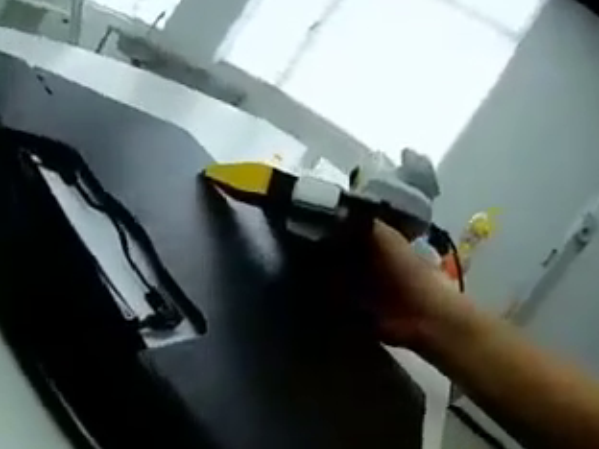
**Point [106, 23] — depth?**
10.5ft

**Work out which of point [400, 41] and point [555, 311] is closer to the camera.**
point [555, 311]

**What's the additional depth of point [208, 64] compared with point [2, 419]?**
8.8ft

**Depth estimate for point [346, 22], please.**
7.9ft

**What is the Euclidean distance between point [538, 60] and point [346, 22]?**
4.0ft

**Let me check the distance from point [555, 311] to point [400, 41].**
6.0ft

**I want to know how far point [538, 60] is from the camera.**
6.4ft

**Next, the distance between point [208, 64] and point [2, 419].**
9.9ft

